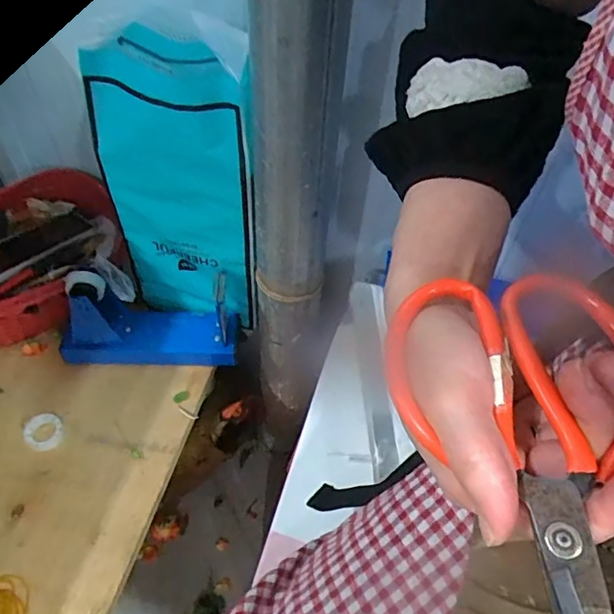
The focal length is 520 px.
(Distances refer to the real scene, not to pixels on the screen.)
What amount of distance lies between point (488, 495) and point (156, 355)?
490 mm

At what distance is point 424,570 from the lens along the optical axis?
0.30m

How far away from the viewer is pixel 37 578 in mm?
477

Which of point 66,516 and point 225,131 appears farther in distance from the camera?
point 66,516

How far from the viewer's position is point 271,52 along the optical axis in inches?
14.04

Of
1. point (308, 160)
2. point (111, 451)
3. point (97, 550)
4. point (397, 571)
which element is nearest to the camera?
point (397, 571)

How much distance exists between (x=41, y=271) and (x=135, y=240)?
0.370ft

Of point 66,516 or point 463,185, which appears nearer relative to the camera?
point 463,185

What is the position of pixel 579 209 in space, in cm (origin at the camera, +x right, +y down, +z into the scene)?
(27.4, -9.8, 52.1)

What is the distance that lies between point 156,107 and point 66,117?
0.848ft

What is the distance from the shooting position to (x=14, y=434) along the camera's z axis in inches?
22.11

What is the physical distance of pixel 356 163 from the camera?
52.8 cm

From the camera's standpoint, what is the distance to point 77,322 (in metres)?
0.58

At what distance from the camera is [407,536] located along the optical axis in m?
0.32

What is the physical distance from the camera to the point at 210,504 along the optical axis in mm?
847

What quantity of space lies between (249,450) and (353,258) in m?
0.41

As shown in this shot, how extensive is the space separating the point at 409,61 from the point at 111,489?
1.577 feet

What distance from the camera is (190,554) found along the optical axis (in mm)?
811

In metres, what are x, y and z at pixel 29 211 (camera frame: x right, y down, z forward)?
(-0.337, -0.116, 0.630)

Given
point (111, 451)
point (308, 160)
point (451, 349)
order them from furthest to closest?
point (111, 451), point (308, 160), point (451, 349)

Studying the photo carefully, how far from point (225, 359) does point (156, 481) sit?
0.517ft

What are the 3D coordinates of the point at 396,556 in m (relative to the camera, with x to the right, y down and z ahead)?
(0.054, 0.151, 0.314)

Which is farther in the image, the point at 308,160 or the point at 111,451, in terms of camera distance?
the point at 111,451
